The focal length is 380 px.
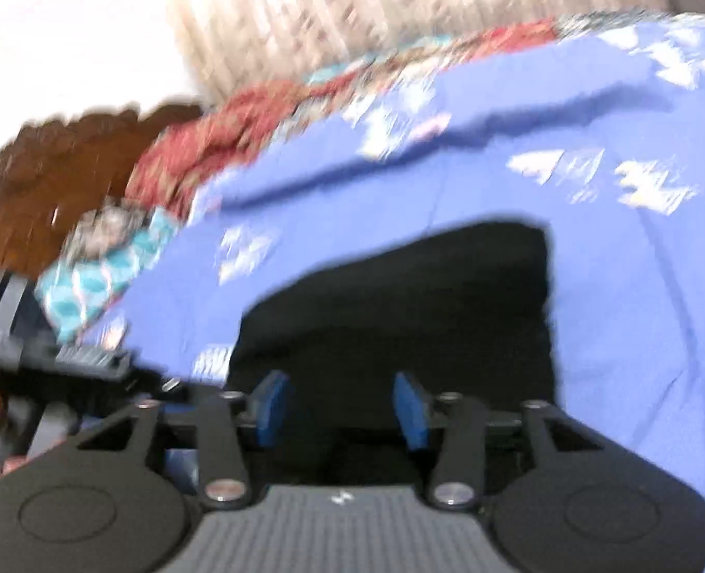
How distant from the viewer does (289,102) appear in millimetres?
1089

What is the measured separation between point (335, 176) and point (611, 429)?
66.6 centimetres

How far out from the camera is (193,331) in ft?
1.645

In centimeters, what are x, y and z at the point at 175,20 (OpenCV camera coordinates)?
(-79.6, -122.9, 133.5)

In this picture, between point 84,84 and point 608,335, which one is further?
point 84,84

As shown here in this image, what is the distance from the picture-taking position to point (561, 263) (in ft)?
1.022

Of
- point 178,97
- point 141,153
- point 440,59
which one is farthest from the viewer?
point 178,97

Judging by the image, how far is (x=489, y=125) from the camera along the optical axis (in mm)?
583

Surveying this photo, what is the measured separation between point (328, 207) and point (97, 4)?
155.1 cm

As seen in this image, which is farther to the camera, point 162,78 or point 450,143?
point 162,78

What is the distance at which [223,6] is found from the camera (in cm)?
127.5

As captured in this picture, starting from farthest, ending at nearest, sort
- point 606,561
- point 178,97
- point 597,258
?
point 178,97
point 597,258
point 606,561

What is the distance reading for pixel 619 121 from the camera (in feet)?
1.515

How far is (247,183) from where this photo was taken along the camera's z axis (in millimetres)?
885

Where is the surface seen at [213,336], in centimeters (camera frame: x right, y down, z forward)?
(-17.6, 6.4, 46.9)

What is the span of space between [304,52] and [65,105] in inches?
37.64

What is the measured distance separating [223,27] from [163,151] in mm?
691

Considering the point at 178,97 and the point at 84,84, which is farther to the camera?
the point at 178,97

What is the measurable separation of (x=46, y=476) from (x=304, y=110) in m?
1.045

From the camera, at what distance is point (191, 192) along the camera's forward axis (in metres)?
1.022

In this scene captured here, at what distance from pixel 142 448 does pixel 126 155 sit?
4.782 ft

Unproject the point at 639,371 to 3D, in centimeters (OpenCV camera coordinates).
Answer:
(18.5, 5.4, 19.5)

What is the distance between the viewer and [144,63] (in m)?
1.297
